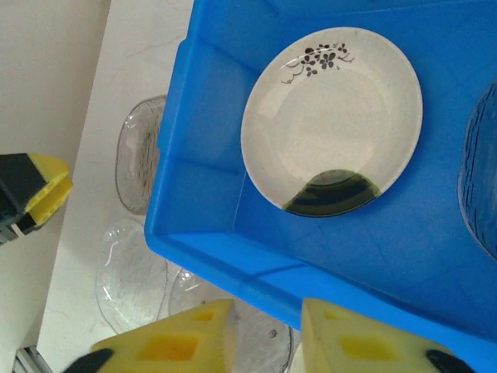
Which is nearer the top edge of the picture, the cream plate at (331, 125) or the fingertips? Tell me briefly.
The cream plate at (331, 125) is closer to the top edge than the fingertips.
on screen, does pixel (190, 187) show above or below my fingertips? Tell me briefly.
Pixel (190, 187) appears above the fingertips in the photo.
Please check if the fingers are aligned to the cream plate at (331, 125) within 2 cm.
Nope
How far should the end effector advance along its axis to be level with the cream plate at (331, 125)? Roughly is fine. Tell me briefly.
Around 20 cm forward.
